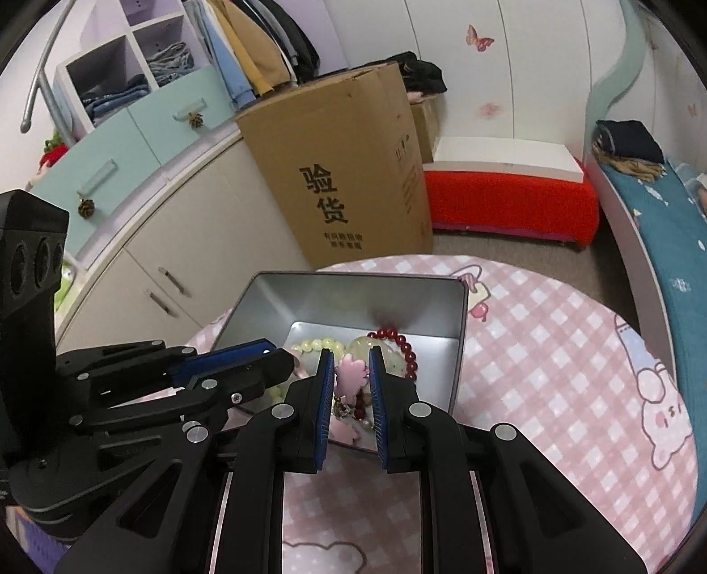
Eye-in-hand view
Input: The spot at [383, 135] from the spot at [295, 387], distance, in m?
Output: approx. 0.694 meters
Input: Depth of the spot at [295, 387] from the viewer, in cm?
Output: approx. 9.2 centimeters
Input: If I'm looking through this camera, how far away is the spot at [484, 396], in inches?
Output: approx. 6.1 inches
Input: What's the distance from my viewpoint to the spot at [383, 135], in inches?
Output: approx. 24.9 inches
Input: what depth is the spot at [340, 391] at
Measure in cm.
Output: approx. 12.2 centimeters
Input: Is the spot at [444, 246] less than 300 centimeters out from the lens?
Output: yes
